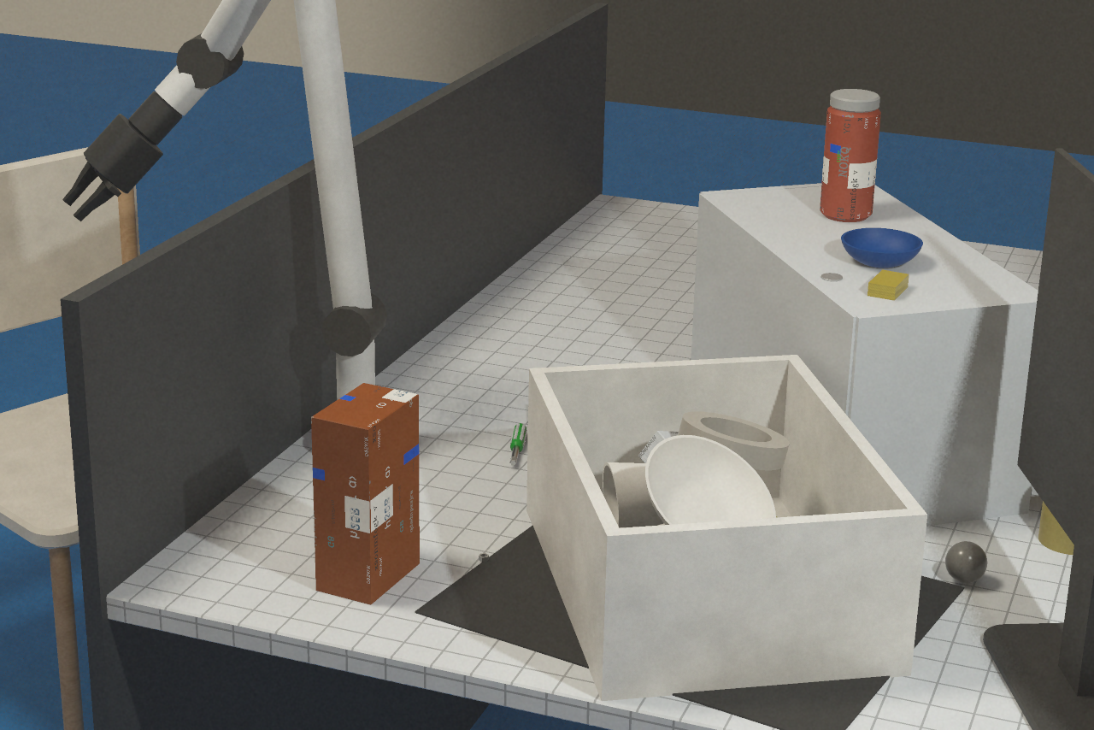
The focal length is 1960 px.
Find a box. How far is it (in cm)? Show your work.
Location: (366, 491)
Edge pixels: (364, 383), (366, 603)
Size in pixels = √((366 - 364)² + (603 - 383)²) = 220 px
True size ≈ 22.1 cm
Distance from the camera = focal length × true size / size in pixels = 1960 × 22.1 / 220 = 196.9 cm
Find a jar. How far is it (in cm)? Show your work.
Location: (850, 155)
Edge pixels: (845, 222), (855, 89)
Size in pixels = √((855 - 845)² + (222 - 89)²) = 133 px
True size ≈ 15.7 cm
Distance from the camera = focal length × true size / size in pixels = 1960 × 15.7 / 133 = 231.4 cm
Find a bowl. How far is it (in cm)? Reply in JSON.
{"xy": [703, 483], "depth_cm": 189.0}
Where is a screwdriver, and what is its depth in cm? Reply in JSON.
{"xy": [517, 442], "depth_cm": 230.7}
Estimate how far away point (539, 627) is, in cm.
192.8
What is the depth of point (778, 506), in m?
2.19
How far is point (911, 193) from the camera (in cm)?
581.0
